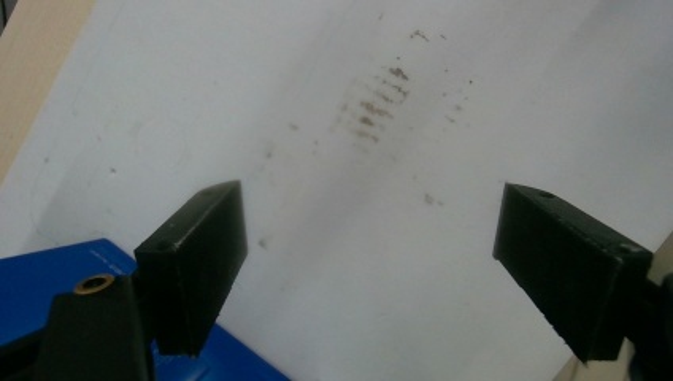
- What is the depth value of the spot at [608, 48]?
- Somewhere near 0.255 m.
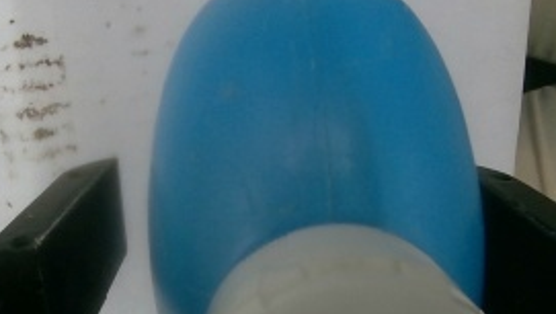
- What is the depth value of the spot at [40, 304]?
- Somewhere near 0.067 m.
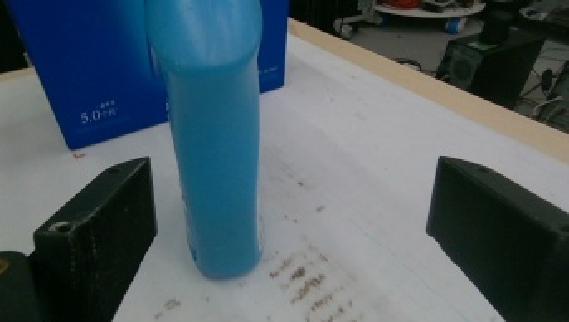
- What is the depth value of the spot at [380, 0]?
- Somewhere near 2.621 m.
